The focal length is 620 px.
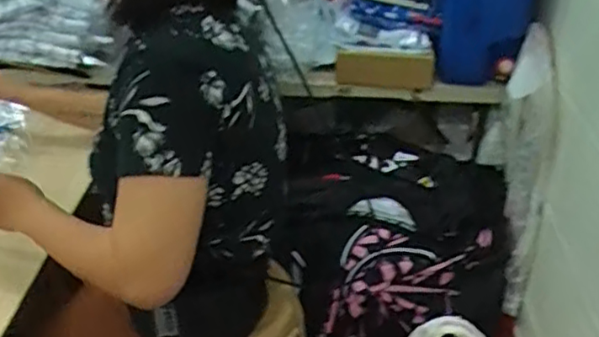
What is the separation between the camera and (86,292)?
3.148 ft

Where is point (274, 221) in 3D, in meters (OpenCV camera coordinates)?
(-0.037, 0.079, 0.925)

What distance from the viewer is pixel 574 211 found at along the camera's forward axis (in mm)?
1066

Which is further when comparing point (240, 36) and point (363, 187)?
point (363, 187)

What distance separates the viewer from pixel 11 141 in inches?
44.41

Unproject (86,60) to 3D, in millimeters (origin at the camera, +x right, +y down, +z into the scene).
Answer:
(-434, -220, 1267)

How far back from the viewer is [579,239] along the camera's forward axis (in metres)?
1.028

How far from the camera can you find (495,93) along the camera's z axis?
131.5 centimetres

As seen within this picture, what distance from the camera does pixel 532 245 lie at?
1.206m

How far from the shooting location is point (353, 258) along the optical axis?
123.7 cm

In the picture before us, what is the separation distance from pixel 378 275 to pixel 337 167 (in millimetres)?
262

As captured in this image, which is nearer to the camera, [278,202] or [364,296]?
[278,202]

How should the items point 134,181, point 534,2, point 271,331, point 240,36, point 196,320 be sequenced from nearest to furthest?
point 134,181 < point 240,36 < point 196,320 < point 271,331 < point 534,2

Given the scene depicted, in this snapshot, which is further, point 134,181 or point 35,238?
point 35,238

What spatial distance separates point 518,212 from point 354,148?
0.375m

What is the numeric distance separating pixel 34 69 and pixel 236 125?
0.748 metres

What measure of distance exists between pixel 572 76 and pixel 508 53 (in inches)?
9.41

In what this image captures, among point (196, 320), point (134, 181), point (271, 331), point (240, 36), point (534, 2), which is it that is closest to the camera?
point (134, 181)

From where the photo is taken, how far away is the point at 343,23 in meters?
1.274

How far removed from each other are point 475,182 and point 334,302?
0.380m

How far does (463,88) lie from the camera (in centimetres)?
130.6

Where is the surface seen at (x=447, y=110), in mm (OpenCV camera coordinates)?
(374, -146, 1579)

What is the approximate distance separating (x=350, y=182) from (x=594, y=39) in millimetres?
562
